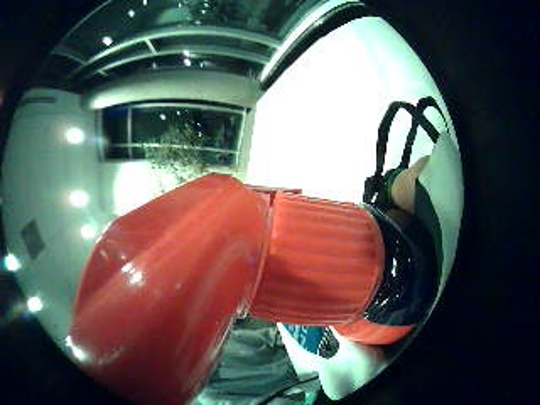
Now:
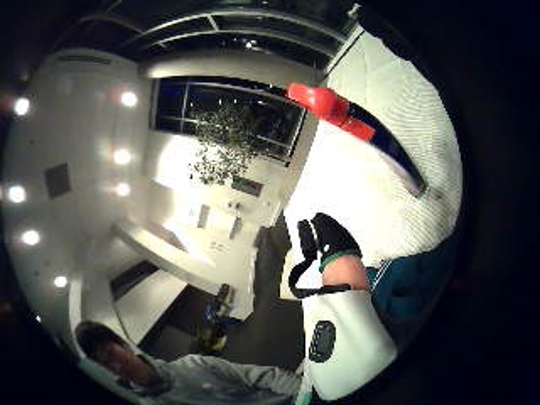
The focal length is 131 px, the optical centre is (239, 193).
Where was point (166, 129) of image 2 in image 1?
[115, 158]
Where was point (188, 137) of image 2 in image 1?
[138, 162]
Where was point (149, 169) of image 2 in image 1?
[107, 204]
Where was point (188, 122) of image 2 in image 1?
[135, 147]
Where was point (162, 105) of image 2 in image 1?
[108, 134]
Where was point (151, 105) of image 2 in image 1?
[96, 137]
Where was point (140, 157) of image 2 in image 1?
[97, 194]
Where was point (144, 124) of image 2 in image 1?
[93, 158]
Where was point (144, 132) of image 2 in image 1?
[95, 166]
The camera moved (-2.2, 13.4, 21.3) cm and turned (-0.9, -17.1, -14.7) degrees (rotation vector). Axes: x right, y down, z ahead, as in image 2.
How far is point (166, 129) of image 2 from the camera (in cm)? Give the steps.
Same point in image 1: (115, 158)
Lens distortion: too large to triangulate
Estimated depth ≈ 321.6 cm
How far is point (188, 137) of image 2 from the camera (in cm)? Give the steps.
Same point in image 1: (138, 162)
Lens distortion: too large to triangulate
Estimated depth ≈ 306.0 cm
